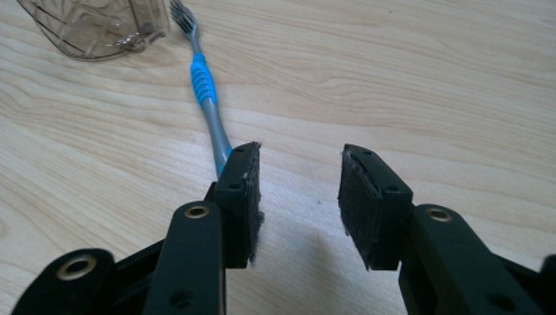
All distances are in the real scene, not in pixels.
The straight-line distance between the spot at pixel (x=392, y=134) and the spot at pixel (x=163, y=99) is 0.136 m.
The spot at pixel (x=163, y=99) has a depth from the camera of 0.172 m.
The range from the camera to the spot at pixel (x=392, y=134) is 0.159 m.
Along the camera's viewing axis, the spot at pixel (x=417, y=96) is 0.176 m out.
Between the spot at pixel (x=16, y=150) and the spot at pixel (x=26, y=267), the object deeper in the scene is the spot at pixel (x=16, y=150).
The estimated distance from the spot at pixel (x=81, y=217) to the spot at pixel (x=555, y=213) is 0.222 m.
